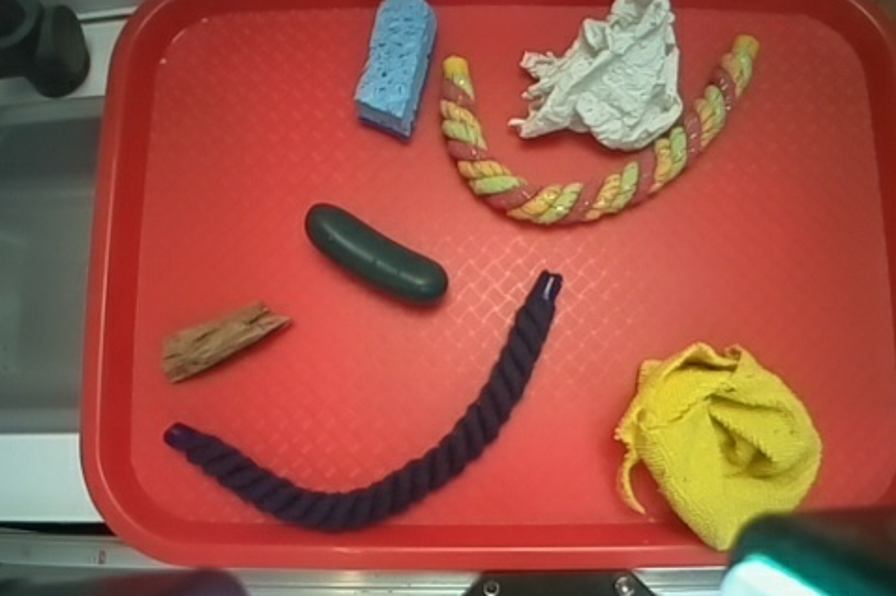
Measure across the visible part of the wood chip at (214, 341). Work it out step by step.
Physical span ≈ 6.1 cm
Edges: (162, 364), (277, 314)
Span in pixels = √((277 - 162)² + (364 - 314)²) = 125 px
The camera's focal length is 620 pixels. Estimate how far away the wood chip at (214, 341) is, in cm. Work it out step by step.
Distance from the camera = focal length · physical span / span in pixels = 620 · 6.1 / 125 = 30.3 cm
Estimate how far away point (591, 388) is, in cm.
30.4
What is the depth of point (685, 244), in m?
0.312
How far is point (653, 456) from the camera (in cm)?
27.0
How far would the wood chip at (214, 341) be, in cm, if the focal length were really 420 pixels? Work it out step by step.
Distance from the camera = focal length · physical span / span in pixels = 420 · 6.1 / 125 = 20.5 cm
